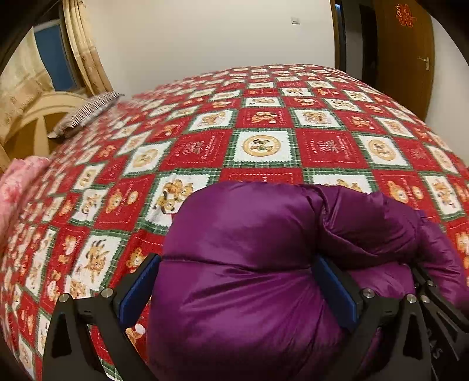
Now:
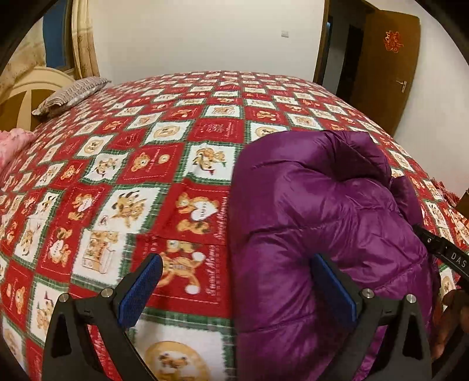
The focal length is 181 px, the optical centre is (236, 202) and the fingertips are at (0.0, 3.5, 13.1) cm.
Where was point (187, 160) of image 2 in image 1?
[152, 200]
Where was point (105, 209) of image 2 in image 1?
[81, 257]
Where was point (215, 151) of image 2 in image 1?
[184, 184]
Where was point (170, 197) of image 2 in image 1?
[125, 253]
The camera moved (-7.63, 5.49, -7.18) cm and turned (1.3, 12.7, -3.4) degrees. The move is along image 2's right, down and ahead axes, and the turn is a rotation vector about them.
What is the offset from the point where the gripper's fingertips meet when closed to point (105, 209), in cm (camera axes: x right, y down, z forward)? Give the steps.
Match in image 1: (81, 257)
Lens distortion: too large to triangulate
Depth by eye ≈ 18.7 cm
Right of the camera ≈ -16.7 cm
Down from the camera ≈ 1.0 cm
From the fingertips = (right, down, depth) - fingertips = (-16.7, 1.0, 18.7) - (0.0, 3.5, 13.1) = (-16.7, -2.5, 5.6) cm
Between the fingers? no
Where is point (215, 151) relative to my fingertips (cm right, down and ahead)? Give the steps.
Match in image 1: (184, 184)
Lens distortion: small
Corrected for the turn = (184, 184) rotated by (-1.3, -12.7, 3.4) degrees = (138, 182)
Disparity in x = 138 - 215 = -77 px
Pixels from centre = 138 - 236 = -98 px
Depth = (focal length × move right - pixels from centre × move ahead) / disparity = (181 × (-7.63) - (-98) × (-7.18)) / (-77) = (-1381.03 - 703.64) / (-77) = -2084.67 / (-77) = 27.1 cm
Right of the camera ≈ -3.1 cm
Down from the camera ≈ -7.8 cm
From the fingertips = (right, down, depth) - fingertips = (-3.1, -7.8, 27.1) - (0.0, 3.5, 13.1) = (-3.1, -11.3, 14.0) cm
Between the fingers? no
